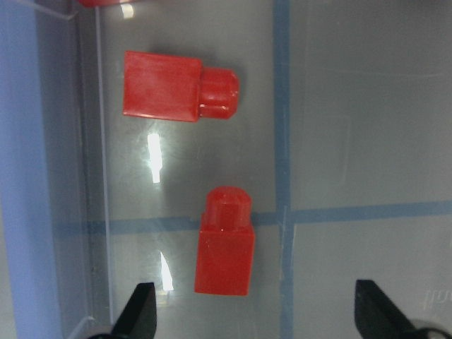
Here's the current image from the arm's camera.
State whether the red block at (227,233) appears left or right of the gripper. Easy: left.
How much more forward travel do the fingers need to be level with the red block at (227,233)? The red block at (227,233) is 1 inch ahead.
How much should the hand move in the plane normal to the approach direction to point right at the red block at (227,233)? Shift 1.3 cm left and 2.0 cm up.
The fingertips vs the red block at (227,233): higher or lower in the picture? The fingertips are lower in the picture.
